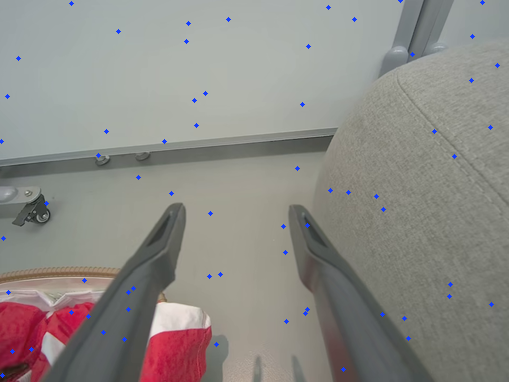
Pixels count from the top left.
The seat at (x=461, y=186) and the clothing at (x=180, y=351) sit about 24.9 cm from each other.
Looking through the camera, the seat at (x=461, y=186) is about 14.6 cm away.
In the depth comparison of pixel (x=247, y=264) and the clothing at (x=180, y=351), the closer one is the clothing at (x=180, y=351).
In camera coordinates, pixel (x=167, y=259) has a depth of 8.2 cm.
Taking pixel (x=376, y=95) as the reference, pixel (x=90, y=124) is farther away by 29.0 cm.
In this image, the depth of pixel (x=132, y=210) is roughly 54.5 cm.
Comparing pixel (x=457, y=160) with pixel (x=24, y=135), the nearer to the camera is pixel (x=457, y=160).
